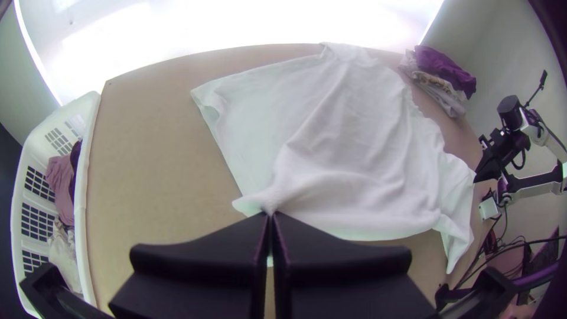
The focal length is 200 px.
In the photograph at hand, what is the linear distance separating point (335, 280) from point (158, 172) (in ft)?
1.068

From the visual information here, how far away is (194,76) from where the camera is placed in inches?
16.29

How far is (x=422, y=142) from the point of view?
374mm

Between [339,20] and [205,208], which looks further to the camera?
[339,20]

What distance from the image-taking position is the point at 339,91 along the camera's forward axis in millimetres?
431

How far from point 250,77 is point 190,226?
0.332 m

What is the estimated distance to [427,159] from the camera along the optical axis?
347 millimetres

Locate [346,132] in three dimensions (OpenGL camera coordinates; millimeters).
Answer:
(150, 61, -369)

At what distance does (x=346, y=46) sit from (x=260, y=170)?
548 mm

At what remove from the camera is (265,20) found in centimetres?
61.8

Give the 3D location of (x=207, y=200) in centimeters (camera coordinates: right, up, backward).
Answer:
(-9.1, -5.4, -28.8)

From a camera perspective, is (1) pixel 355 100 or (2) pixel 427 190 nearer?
(2) pixel 427 190

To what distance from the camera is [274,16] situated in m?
0.608

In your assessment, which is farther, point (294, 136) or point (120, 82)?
point (120, 82)

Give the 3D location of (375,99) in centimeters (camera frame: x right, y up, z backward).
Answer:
(26.1, 15.7, -43.3)

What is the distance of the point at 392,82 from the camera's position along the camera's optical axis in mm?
453

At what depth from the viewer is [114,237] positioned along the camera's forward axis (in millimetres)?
236

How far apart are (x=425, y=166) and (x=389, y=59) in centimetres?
47.0

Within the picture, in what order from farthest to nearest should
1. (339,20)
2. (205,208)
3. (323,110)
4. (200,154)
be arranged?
(339,20) → (323,110) → (200,154) → (205,208)

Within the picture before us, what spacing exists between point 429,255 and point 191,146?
49.0 centimetres

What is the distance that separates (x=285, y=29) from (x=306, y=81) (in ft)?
1.332

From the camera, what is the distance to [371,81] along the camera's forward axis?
465 mm

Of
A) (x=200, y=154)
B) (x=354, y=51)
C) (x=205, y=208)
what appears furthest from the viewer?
(x=354, y=51)
